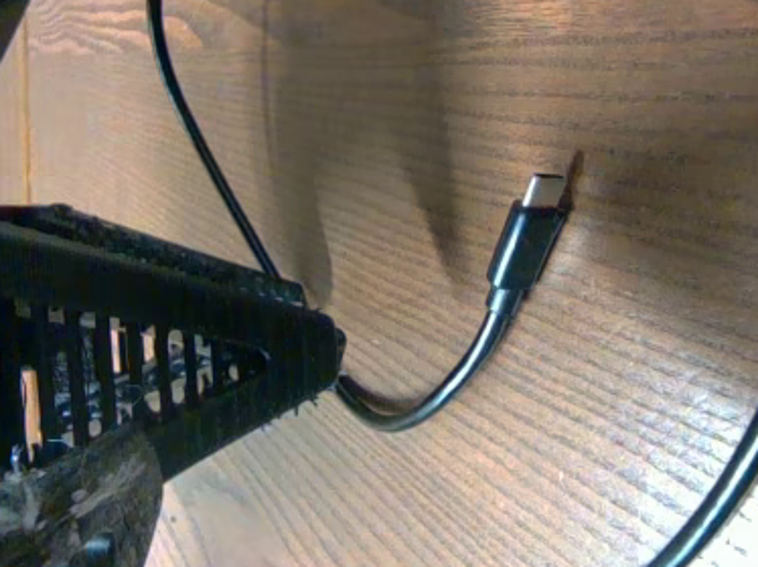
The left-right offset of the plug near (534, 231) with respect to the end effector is 0.012 m to the right.
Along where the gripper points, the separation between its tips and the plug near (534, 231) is 0.049 m.
